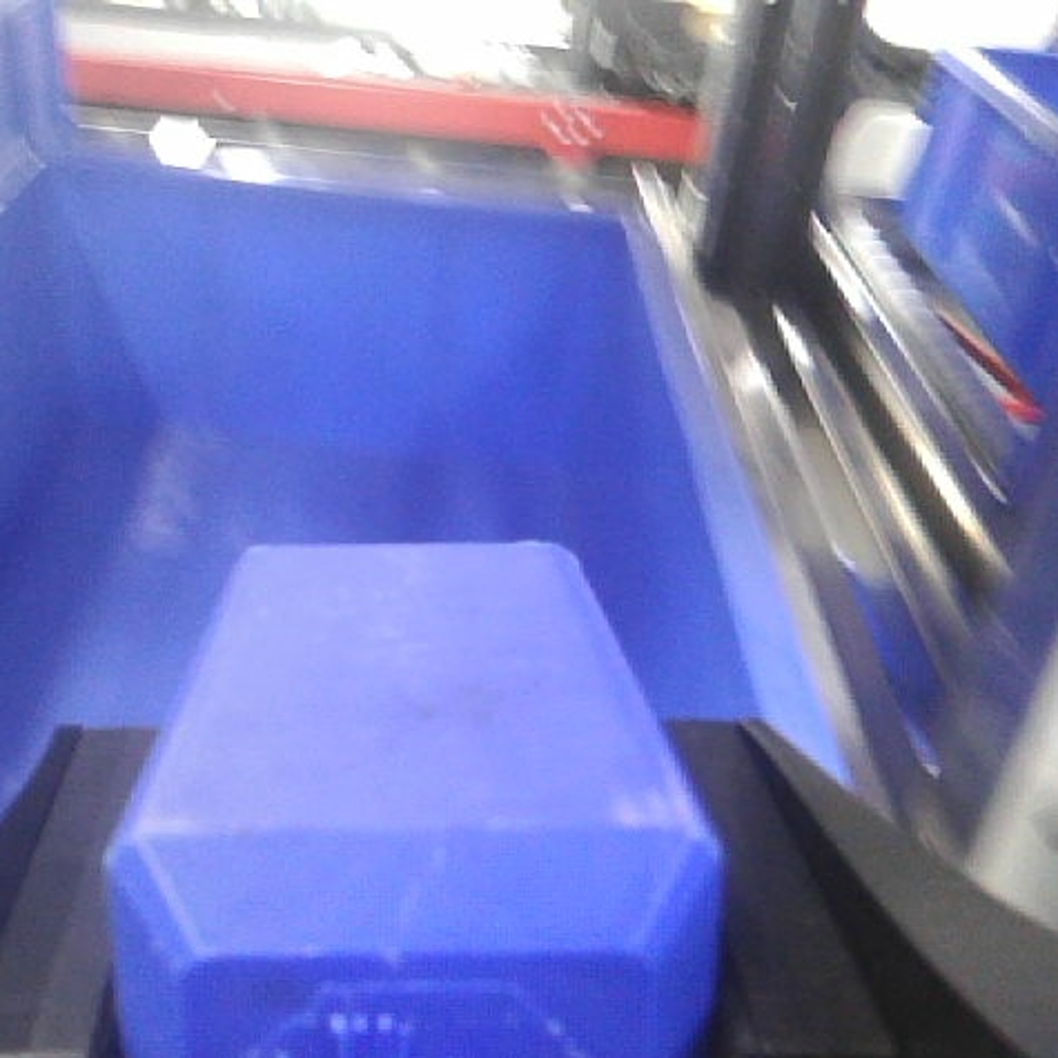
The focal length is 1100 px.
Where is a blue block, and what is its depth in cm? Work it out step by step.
Pixel: (417, 840)
Edge pixels: (130, 806), (696, 806)
Apparent span = 696 - 130 = 566 px
Physical span ≈ 3.8 cm
Depth = focal length · physical span / apparent span = 1100 · 3.8 / 566 = 7.4 cm
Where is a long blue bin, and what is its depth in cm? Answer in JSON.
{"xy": [94, 377], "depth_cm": 66.4}
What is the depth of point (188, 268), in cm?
63.2
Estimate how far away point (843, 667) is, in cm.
57.9
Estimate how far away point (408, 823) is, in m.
0.072
